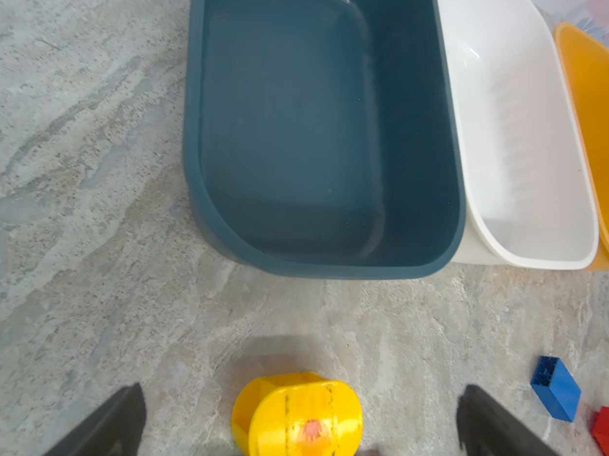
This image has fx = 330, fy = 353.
Is the robot's gripper left of the dark blue tub located at (322, 164) in this frame? Yes
Determine if the rounded yellow lego located at (296, 413) sits right or left of the white tub located at (533, 225) in the picture. left
What is the depth of the rounded yellow lego located at (296, 413) relative to the white tub located at (533, 225), as seen from the camera: farther or closer? closer
